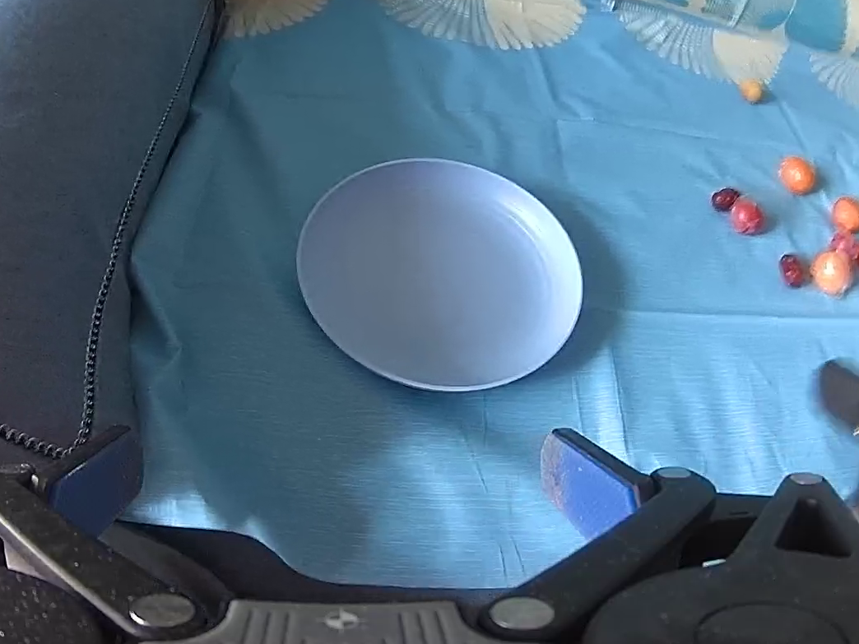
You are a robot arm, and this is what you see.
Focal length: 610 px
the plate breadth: 0.197 m
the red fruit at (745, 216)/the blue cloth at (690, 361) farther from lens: the red fruit
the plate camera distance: 0.431 m
